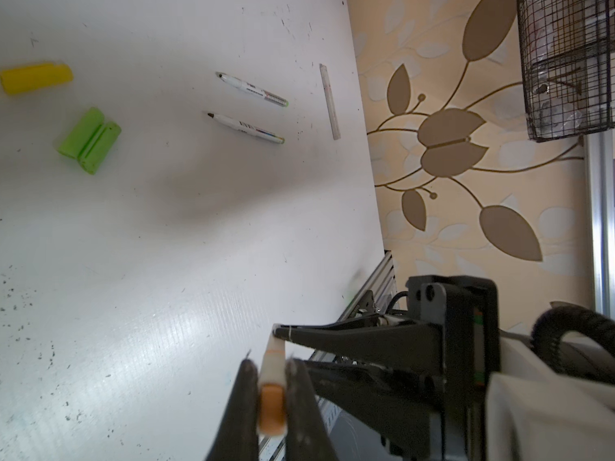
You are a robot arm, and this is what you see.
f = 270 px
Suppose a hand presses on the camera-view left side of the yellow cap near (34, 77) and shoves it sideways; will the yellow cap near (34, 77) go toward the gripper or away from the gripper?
Toward the gripper.

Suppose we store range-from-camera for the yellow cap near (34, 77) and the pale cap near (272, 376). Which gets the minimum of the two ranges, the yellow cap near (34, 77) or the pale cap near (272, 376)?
The pale cap.

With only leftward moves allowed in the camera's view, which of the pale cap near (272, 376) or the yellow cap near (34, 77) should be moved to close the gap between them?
The pale cap.

